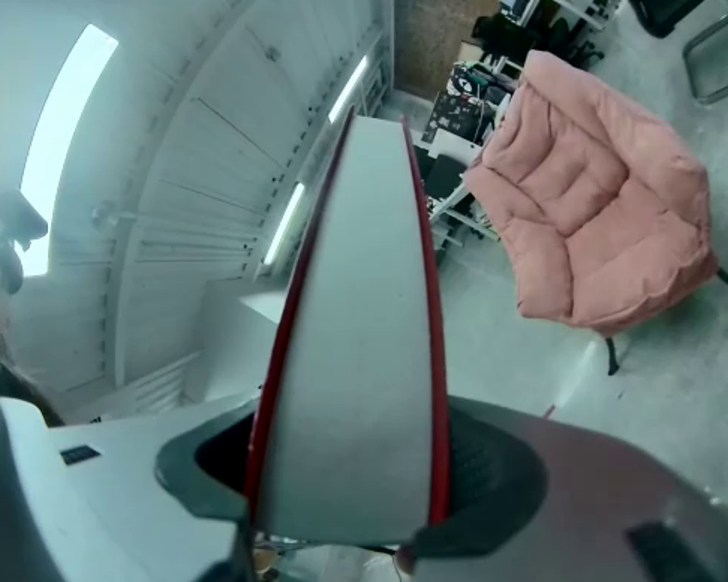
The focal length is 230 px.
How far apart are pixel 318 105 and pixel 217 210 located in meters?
2.205

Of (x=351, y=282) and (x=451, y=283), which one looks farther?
(x=451, y=283)

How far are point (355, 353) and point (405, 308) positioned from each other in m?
0.027

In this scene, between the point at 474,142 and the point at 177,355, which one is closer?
the point at 474,142

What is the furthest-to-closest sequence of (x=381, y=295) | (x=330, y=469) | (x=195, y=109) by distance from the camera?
(x=195, y=109), (x=381, y=295), (x=330, y=469)

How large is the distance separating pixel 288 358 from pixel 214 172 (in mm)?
2489

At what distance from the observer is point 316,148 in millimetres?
3232

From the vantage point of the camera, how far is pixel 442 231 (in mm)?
3556

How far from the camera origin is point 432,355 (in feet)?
0.274

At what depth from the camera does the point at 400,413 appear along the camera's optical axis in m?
0.073

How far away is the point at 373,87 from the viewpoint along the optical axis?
11.995ft

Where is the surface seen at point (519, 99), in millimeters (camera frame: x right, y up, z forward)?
(582, 685, 582)

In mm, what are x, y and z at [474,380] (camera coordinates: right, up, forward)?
(868, -707, 1645)

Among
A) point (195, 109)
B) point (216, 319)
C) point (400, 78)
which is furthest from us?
point (400, 78)

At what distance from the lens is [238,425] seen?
69mm

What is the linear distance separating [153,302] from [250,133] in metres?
2.030

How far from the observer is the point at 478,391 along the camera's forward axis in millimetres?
1520

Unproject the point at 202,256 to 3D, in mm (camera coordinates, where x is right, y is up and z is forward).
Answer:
(-1810, 377, 2170)

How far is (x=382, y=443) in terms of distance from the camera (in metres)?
0.068

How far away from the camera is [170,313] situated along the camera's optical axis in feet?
6.519

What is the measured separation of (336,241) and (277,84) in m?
2.929

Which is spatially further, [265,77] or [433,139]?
[265,77]

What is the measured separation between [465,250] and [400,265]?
3.551 metres
